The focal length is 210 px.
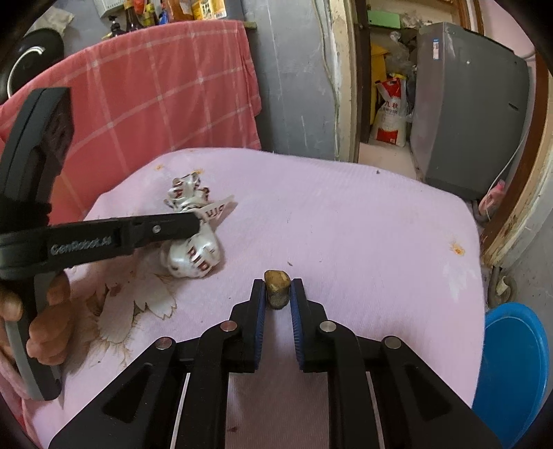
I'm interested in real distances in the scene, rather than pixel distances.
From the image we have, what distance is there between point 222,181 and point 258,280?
0.138 metres

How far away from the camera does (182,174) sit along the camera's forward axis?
0.787 feet

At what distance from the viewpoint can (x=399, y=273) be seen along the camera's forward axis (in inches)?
4.50

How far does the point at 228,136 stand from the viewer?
471 mm

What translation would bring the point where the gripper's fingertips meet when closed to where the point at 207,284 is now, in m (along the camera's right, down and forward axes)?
(-0.046, 0.000, 0.005)

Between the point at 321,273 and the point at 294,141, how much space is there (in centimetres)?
60.3

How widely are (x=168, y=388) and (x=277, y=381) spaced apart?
5.8 cm

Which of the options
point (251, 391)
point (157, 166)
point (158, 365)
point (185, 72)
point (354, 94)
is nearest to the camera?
point (158, 365)

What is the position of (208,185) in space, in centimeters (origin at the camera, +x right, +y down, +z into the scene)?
(-7.0, -4.8, 21.7)

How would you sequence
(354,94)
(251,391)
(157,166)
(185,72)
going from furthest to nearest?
(354,94) → (185,72) → (157,166) → (251,391)

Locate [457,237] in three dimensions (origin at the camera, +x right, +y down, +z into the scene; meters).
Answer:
(0.143, 0.005, 0.121)

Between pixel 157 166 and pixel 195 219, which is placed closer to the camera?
pixel 195 219

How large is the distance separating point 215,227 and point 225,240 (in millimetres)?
19

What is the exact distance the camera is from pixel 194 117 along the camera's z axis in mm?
365

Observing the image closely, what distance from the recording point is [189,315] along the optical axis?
11.7 cm

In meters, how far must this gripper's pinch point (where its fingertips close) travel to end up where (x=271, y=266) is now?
0.015

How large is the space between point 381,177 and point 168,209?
21.4 centimetres

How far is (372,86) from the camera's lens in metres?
1.037

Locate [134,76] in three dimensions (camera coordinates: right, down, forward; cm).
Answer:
(-22.1, -24.4, 21.3)

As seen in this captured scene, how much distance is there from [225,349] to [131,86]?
373mm

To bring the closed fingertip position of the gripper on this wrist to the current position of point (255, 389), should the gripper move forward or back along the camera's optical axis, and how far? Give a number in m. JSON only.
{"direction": "back", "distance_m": 0.046}

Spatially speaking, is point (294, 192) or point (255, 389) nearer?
point (255, 389)

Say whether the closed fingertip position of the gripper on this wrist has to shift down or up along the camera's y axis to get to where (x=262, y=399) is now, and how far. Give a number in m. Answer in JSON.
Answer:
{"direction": "down", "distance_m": 0.045}

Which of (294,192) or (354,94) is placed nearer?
(294,192)

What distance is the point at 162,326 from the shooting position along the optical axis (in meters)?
0.106

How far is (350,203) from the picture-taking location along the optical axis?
6.49 inches

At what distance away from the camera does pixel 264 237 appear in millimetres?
155
